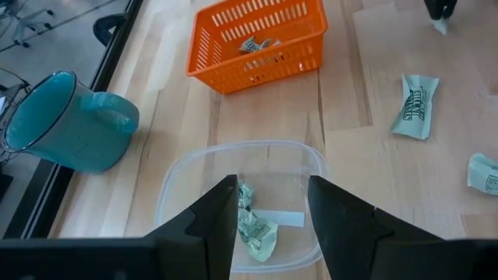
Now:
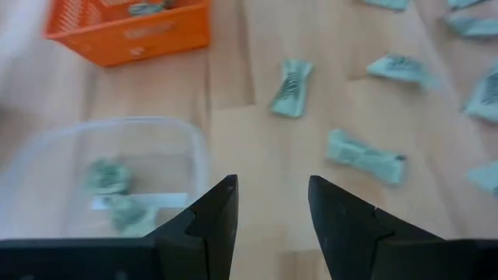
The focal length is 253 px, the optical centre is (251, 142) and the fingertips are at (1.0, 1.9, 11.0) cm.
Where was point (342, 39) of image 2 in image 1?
[479, 46]
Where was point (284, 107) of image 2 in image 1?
[409, 129]
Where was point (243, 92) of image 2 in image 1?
[358, 113]
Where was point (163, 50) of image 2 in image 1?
[277, 76]
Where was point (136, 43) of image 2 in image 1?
[255, 72]
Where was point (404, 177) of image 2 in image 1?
out of view
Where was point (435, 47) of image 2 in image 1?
out of view
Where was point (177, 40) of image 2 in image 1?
[290, 66]
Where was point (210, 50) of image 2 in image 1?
[321, 72]
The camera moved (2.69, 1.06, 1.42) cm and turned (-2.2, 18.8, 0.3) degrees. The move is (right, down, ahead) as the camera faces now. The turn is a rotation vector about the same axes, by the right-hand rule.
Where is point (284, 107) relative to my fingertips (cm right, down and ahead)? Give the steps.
Match in image 1: (409, 129)
Lens distortion: small
Without the rotation = (409, 129) rotated by (2.2, -18.8, -0.3) degrees = (310, 121)
Parallax in x = 310 - 284 = 26 px
Pixels from centre = 310 - 251 = 59 px
Depth = (focal length * move right - pixels from centre * move ahead) / parallax = (253 * 2.69 - 59 * 1.42) / 26 = (680.57 - 83.78) / 26 = 596.79 / 26 = 23.0 cm
Right of the camera = (x - centre x) * depth / focal length = (284 - 251) * 23.0 / 253 = 3.0 cm
Down from the camera = (y - centre y) * depth / focal length = (107 - 142) * 23.0 / 253 = -3.2 cm
From the fingertips = (right, down, depth) - fingertips = (3.0, -3.2, 23.0) - (1.0, 1.9, 11.0) = (2.0, -5.1, 12.0) cm
Between the fingers? no
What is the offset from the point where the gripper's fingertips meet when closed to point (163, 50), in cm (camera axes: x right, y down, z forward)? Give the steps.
Match in image 1: (277, 76)
Lens distortion: small
Without the rotation = (277, 76) rotated by (2.2, -18.8, -0.3) degrees = (192, 64)
Parallax in x = 192 - 163 = 29 px
Pixels from centre = 192 - 251 = -59 px
Depth = (focal length * move right - pixels from centre * move ahead) / parallax = (253 * 2.69 - (-59) * 1.42) / 29 = (680.57 - (-83.78)) / 29 = 764.35 / 29 = 26.4 cm
Right of the camera = (x - centre x) * depth / focal length = (163 - 251) * 26.4 / 253 = -9.2 cm
Down from the camera = (y - centre y) * depth / focal length = (50 - 142) * 26.4 / 253 = -9.6 cm
From the fingertips = (right, down, depth) - fingertips = (-9.2, -9.6, 26.4) - (1.0, 1.9, 11.0) = (-10.2, -11.5, 15.4) cm
Between the fingers? no
